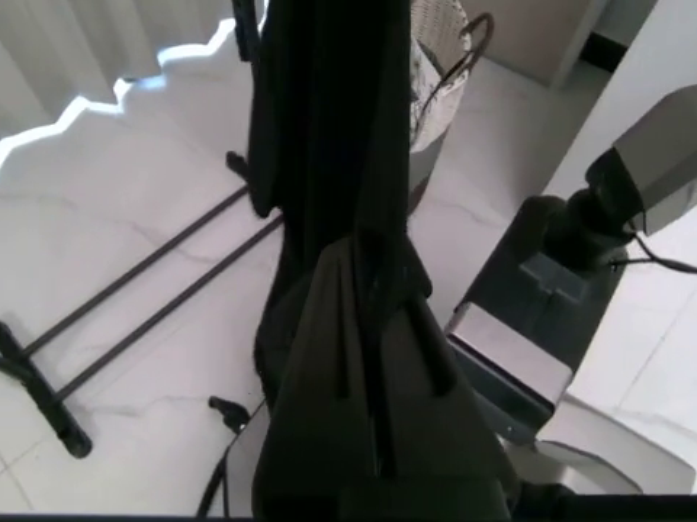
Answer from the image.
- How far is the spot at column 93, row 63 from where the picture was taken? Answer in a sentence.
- Relative to the camera, the spot at column 93, row 63 sits at a depth of 1285 mm.
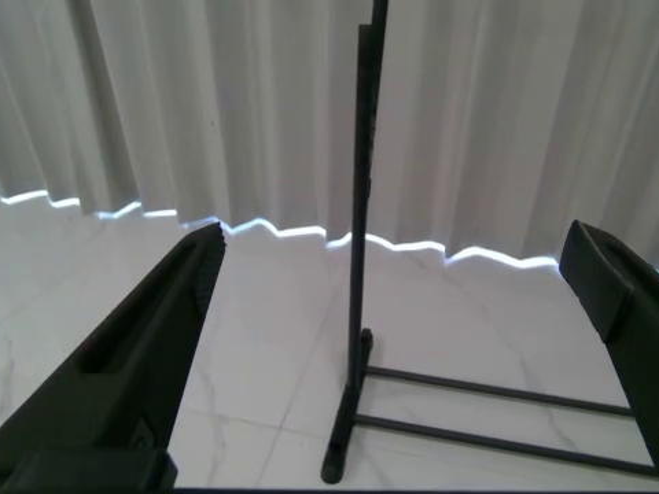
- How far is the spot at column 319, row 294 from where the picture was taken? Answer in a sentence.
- Relative to the camera, the spot at column 319, row 294 sits at a depth of 1291 mm.
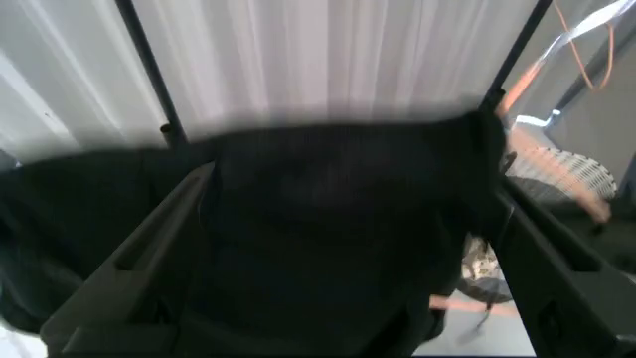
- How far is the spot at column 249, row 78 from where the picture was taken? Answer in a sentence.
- Relative to the camera, the spot at column 249, row 78 sits at a depth of 1313 mm.
